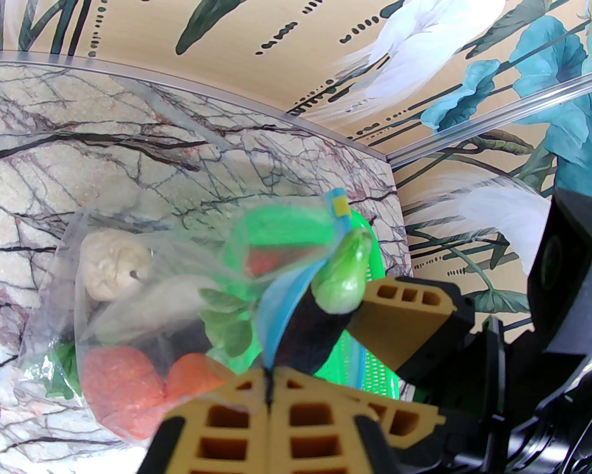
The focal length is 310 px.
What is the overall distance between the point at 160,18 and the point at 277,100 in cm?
27.4

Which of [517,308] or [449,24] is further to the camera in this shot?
[517,308]

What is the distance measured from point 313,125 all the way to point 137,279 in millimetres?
478

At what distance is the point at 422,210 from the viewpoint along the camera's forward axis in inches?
30.58

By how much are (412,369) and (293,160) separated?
0.424 meters

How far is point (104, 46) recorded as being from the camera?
30.9 cm

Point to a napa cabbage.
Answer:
(152, 301)

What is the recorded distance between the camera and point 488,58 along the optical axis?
38.7 centimetres

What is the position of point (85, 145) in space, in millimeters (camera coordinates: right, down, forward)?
(-207, -93, 293)

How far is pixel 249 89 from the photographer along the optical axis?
0.479 metres

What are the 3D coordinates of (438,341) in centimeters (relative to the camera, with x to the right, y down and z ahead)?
(8.4, 5.6, 12.7)

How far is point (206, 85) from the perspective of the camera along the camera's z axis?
43.3cm

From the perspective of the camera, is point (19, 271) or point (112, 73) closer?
point (19, 271)

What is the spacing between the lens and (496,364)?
93 millimetres

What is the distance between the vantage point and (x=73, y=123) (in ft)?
0.935

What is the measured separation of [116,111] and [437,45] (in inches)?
19.47

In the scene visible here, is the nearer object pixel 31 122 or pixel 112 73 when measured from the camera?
pixel 31 122

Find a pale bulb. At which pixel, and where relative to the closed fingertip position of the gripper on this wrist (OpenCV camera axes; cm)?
(113, 271), offset (-12.9, -0.9, 14.9)

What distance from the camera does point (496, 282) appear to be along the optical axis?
603mm
